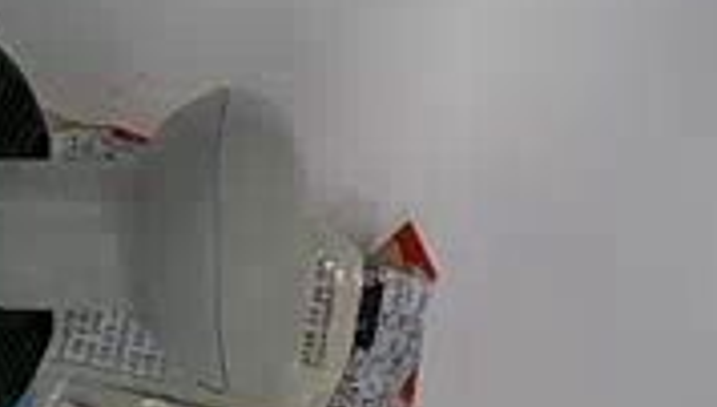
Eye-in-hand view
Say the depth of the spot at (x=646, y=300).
Its depth is about 41.5 cm.

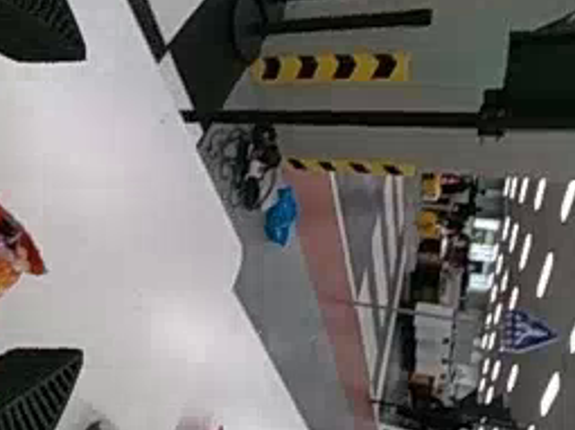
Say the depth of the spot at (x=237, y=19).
Its depth is about 227.1 cm.

